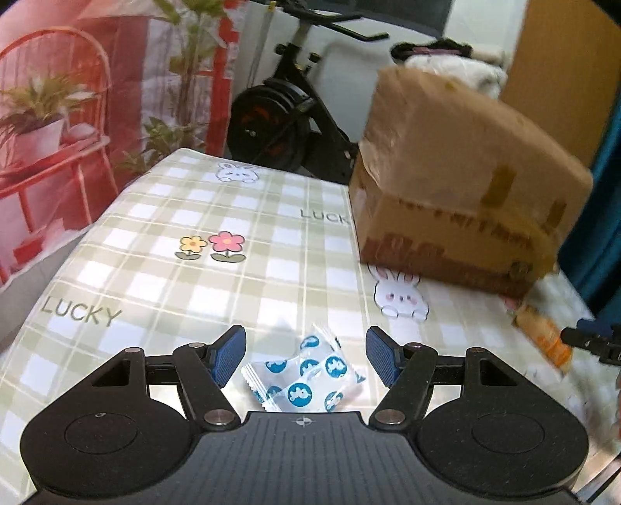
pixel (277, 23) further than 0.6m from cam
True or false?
True

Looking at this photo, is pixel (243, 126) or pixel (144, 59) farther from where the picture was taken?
Pixel (243, 126)

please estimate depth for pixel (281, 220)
Approx. 0.380m

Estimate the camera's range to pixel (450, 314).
Approx. 0.310m

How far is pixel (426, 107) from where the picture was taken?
Approx. 0.220m

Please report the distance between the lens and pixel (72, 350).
Approx. 0.176m

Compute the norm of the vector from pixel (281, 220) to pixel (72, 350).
Approx. 0.291m

